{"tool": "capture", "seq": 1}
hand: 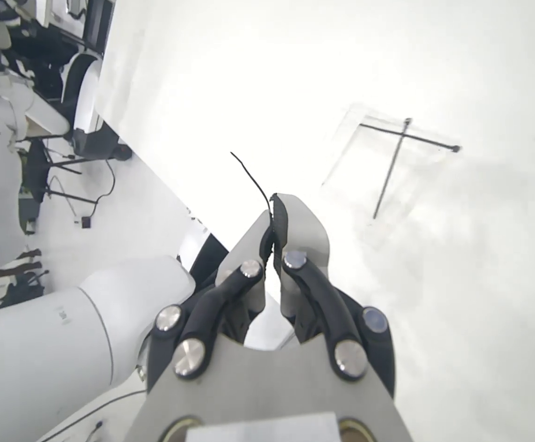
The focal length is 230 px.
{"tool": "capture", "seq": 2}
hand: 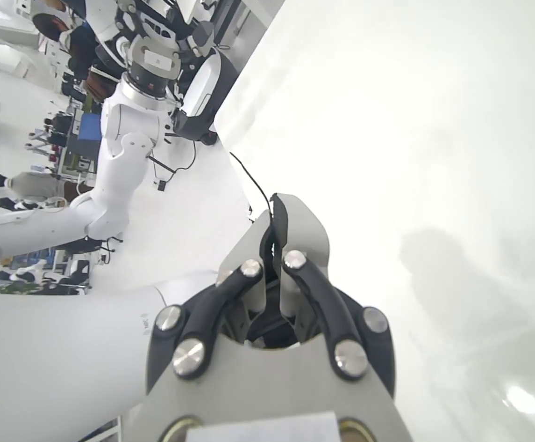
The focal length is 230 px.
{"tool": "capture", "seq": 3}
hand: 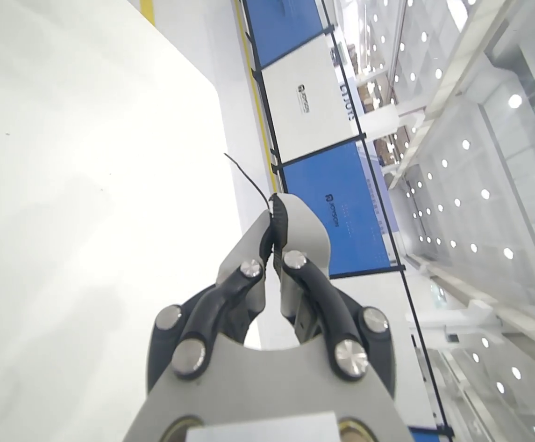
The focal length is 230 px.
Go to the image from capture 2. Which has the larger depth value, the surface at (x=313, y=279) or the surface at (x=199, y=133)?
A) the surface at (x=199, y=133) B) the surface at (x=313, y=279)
A
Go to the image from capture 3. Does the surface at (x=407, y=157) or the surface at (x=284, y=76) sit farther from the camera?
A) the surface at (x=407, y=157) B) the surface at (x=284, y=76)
A
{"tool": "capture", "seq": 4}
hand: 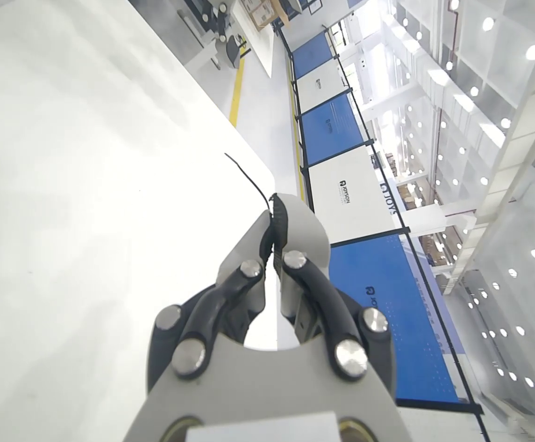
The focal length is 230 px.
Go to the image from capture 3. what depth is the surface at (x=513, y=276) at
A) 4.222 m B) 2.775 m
A
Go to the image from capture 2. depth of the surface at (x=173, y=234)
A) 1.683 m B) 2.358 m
B
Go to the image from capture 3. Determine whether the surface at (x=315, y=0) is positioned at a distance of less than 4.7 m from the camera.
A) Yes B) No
A
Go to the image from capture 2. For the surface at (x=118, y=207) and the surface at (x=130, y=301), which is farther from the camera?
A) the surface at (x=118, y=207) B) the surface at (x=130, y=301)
A
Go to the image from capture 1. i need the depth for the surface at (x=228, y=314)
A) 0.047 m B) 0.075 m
B
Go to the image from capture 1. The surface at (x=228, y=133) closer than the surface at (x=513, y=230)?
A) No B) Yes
A
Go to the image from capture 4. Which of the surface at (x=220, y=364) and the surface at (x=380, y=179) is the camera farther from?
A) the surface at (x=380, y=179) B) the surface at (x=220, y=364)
A
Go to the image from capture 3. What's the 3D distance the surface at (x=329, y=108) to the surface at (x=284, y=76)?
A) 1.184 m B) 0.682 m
B
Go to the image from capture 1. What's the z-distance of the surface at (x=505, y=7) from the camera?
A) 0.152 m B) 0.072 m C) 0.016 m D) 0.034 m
A
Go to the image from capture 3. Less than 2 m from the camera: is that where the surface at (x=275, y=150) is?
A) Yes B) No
B
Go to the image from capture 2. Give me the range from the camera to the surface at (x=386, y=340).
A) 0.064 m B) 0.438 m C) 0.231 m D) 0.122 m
A
